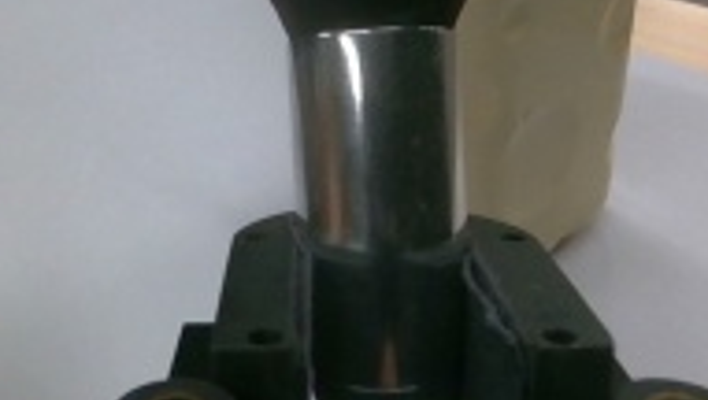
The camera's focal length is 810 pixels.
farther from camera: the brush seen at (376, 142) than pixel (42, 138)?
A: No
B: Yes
A: No
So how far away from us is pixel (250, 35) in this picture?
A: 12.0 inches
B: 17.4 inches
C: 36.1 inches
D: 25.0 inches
B: 17.4 inches
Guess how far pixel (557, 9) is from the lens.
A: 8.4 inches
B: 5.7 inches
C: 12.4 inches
A: 8.4 inches
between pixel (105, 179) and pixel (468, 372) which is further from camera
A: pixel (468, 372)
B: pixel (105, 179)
B: pixel (105, 179)
